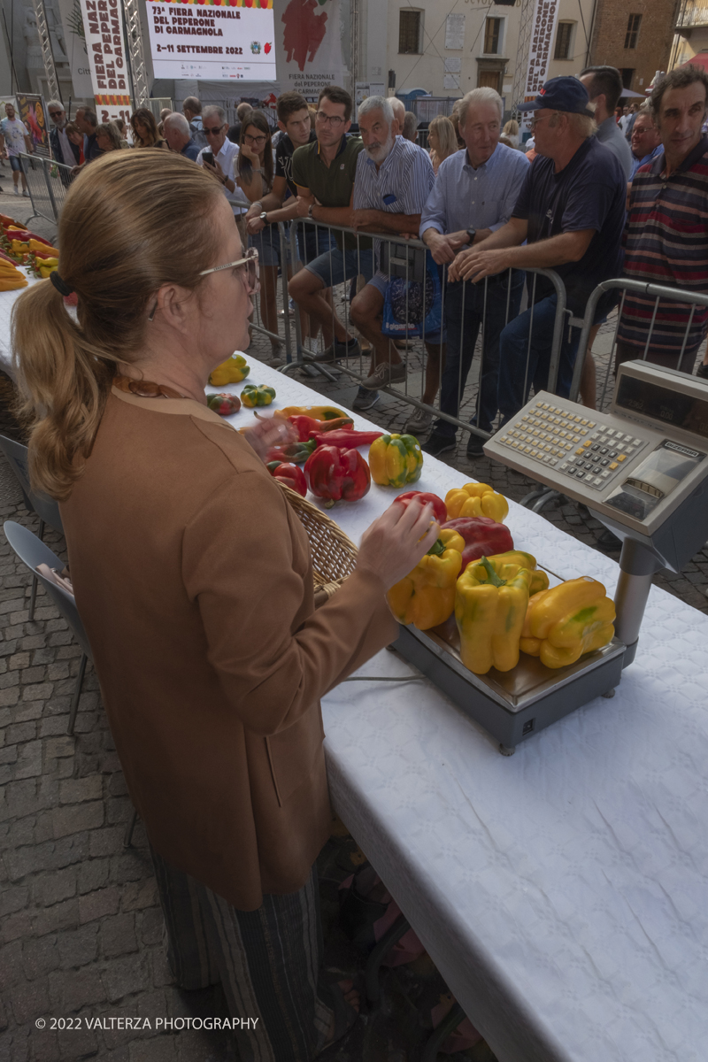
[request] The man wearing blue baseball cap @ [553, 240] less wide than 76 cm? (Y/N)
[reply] Y
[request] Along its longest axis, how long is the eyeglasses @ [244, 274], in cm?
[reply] 15.4 cm
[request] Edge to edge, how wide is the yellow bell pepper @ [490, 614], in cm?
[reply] 10.4 cm
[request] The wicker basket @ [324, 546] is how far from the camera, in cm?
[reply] 152.2 cm
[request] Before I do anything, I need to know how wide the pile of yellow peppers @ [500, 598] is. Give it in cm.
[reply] 30.3 cm
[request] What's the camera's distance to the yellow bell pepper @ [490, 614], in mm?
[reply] 1172 mm
